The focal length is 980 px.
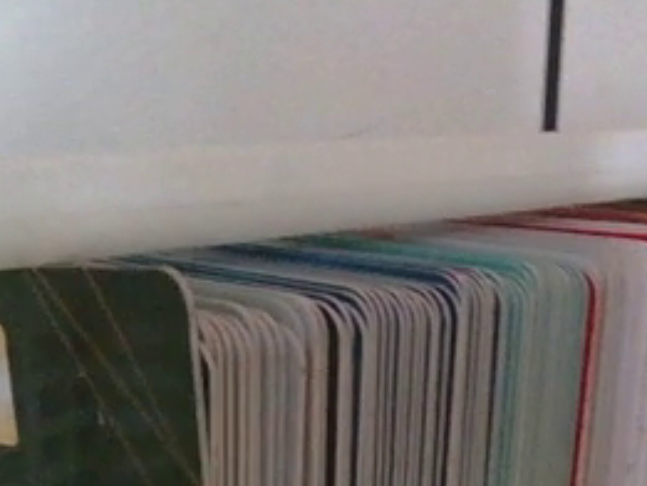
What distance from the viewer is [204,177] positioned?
0.088 meters

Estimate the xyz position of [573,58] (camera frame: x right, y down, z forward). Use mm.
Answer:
(43, -31, 173)

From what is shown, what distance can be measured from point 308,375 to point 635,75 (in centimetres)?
12.8

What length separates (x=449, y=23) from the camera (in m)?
0.156

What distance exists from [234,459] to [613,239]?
5.5cm

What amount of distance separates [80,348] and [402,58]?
0.086 meters

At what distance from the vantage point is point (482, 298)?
89 millimetres

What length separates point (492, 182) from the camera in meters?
0.108

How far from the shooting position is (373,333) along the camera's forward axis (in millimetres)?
81

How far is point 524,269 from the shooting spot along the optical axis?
0.094 m

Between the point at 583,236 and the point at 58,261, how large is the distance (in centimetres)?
5.8

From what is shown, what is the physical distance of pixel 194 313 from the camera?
0.073m

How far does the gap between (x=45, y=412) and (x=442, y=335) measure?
0.035 meters

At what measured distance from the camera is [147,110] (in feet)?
0.420

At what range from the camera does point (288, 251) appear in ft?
0.318

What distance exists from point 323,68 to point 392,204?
48mm

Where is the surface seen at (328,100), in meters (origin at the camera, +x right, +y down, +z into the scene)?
(0.001, -0.020, 0.144)

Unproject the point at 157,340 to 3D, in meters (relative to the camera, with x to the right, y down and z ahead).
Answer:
(-0.013, 0.007, 0.074)
